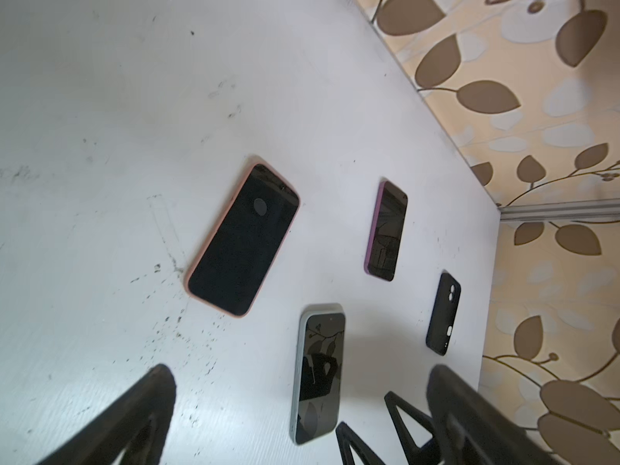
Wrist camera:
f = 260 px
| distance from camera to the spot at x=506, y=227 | 83 centimeters |
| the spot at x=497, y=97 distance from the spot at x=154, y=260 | 63 centimeters |
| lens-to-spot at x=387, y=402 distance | 34 centimeters |
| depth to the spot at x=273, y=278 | 30 centimeters |
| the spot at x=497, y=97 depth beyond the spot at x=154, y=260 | 28 centimeters |
